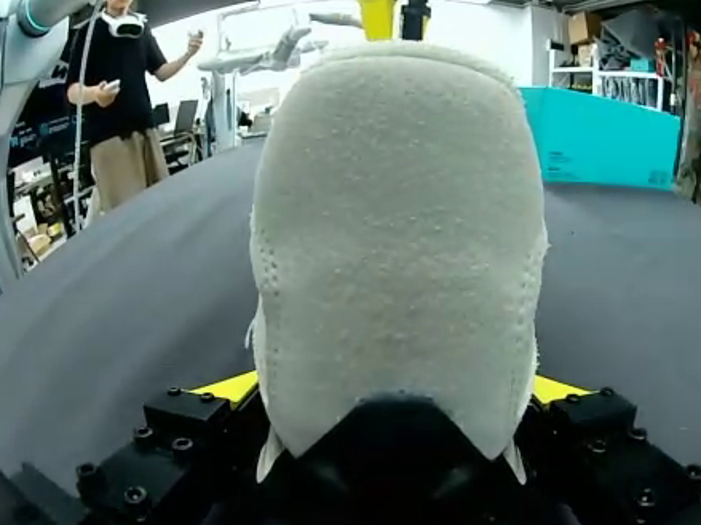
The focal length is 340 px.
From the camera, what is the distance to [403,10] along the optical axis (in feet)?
0.86

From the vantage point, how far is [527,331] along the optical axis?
6.4cm

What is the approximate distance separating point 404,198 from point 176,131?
96.46 inches

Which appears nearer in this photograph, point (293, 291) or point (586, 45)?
point (293, 291)

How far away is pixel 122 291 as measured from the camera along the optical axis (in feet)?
0.72

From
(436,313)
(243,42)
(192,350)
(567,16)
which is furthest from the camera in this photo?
(567,16)

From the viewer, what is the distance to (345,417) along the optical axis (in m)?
0.06

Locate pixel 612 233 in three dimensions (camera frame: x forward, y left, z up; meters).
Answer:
(0.246, -0.246, 0.026)

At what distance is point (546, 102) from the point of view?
1.126ft

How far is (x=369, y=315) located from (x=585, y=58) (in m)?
5.04

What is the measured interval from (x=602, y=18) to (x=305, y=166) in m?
5.46

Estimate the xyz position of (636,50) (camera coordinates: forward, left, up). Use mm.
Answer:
(1788, -2611, 2021)

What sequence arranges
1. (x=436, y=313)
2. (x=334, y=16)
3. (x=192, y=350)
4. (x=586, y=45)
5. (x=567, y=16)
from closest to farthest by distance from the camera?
(x=436, y=313)
(x=192, y=350)
(x=334, y=16)
(x=586, y=45)
(x=567, y=16)

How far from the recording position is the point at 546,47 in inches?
142.03

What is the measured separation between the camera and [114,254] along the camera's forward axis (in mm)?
287

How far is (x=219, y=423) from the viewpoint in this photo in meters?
0.07

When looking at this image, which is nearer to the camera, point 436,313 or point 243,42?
point 436,313

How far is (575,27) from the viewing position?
120.21 inches

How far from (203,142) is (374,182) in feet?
8.64

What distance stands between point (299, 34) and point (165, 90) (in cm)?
439.3

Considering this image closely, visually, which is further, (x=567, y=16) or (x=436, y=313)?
(x=567, y=16)

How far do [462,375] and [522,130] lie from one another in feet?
0.18

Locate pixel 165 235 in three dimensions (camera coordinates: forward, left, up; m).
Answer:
(0.320, 0.199, 0.027)
